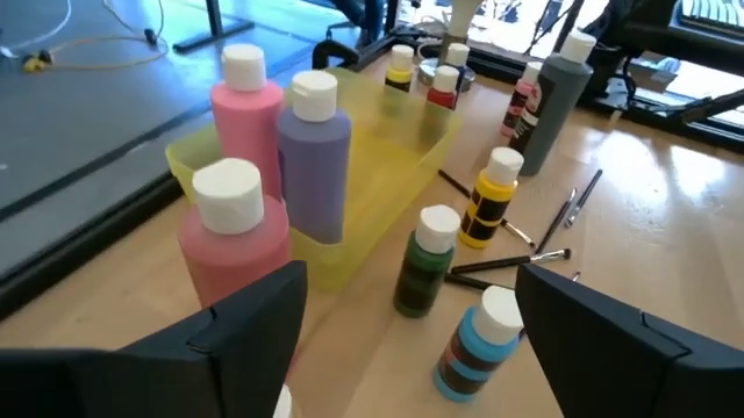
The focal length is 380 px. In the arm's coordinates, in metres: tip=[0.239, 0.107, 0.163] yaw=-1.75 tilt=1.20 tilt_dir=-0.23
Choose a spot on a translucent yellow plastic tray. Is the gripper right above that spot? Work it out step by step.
Translucent yellow plastic tray: pixel (390, 146)
Spot straight below the gripper: below the picture
Error right in the picture: about 0.031 m
Error up in the picture: about 0.347 m
Picture right, in the arm's axes = (cos(yaw), sin(yaw)) = (cos(-1.75), sin(-1.75)) = (-0.178, -0.984)
Picture up, in the arm's axes = (-sin(yaw), cos(yaw)) = (0.984, -0.178)
Move = error right * picture right + error up * picture up = 0.031 * (-0.178, -0.984) + 0.347 * (0.984, -0.178) = (0.336, -0.092) m
New position = tip + move = (0.239, 0.107) + (0.336, -0.092) = (0.575, 0.015) m
Distance to move = sqrt(0.336^2 + (-0.092)^2) = 0.348 m
Lined up (within 0.02 m)? 0.348 >= 0.02, so no
